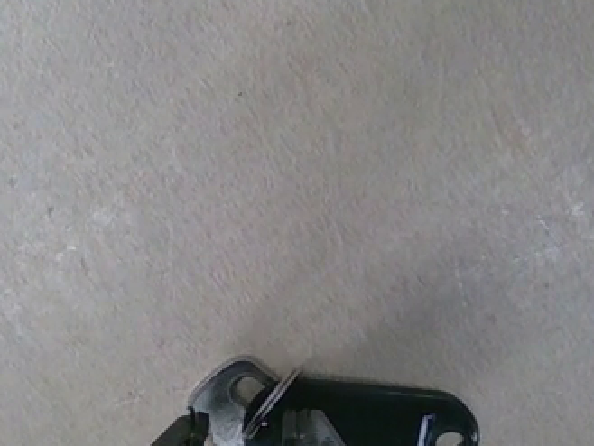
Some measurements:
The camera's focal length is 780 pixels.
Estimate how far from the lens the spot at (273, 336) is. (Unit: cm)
about 15.5 cm

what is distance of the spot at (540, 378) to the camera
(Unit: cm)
about 15.5 cm

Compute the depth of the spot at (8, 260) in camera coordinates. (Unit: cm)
about 15.3 cm

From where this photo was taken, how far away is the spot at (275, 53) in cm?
about 14.3 cm

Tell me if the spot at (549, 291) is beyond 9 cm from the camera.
yes

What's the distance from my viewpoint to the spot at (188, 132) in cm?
about 14.6 cm

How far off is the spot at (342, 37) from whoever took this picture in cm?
about 14.2 cm

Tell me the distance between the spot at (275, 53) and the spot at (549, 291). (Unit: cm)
about 6.9 cm

